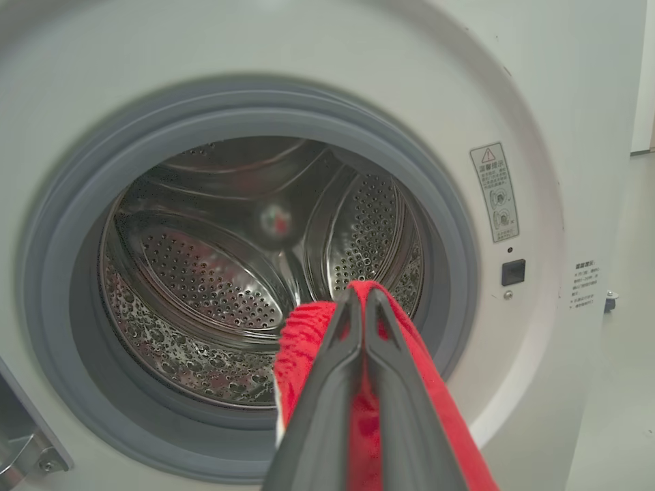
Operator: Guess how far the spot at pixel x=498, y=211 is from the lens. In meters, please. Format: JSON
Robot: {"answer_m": 0.24}
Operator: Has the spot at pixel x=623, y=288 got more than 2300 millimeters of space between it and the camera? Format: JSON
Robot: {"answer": false}
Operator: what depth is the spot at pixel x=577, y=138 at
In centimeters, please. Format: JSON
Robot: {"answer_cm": 21}
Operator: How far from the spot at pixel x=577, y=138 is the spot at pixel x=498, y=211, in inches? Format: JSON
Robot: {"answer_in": 3}
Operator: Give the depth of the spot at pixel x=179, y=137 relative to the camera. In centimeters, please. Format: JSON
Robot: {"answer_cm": 19}
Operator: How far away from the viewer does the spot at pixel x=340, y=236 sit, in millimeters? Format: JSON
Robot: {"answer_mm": 573}
